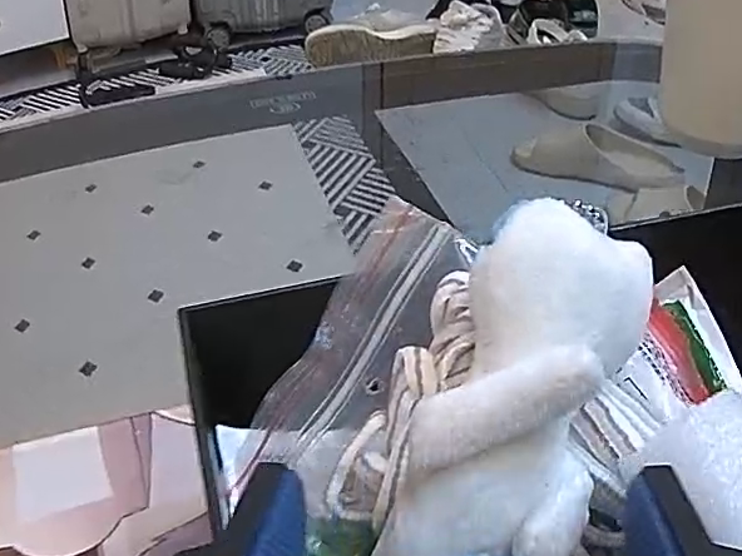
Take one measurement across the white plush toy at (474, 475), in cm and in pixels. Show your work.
True size ≈ 3.4 cm
Opposite edges: (406, 454), (585, 509)
Size in the image = √((585 - 406)² + (509 - 454)²) = 187 px
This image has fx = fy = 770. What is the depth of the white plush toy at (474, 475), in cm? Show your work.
Distance = focal length · true size / size in the image = 770 · 3.4 / 187 = 14.0 cm
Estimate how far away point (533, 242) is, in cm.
14.3
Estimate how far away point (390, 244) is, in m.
0.165
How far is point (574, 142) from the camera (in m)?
0.427
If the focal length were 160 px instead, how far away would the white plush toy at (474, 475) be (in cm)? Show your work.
Distance = focal length · true size / size in the image = 160 · 3.4 / 187 = 2.9 cm
